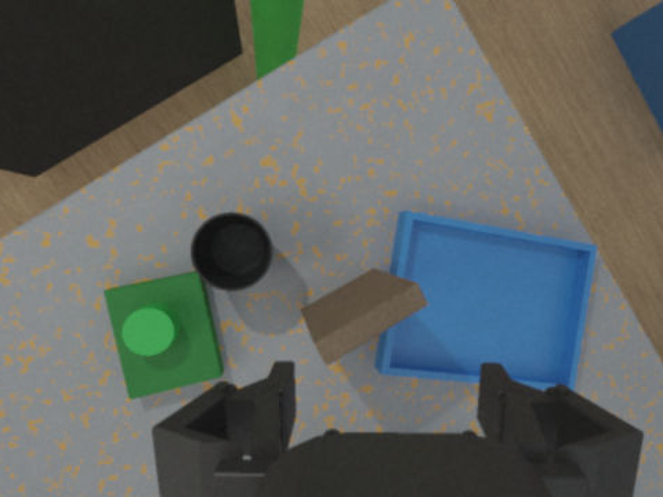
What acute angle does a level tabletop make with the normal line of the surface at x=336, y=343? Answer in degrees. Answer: 89°
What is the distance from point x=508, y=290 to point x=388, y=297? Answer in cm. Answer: 15 cm
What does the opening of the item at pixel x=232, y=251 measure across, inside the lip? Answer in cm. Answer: 4 cm
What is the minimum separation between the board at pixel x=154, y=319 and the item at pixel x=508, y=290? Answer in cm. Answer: 11 cm
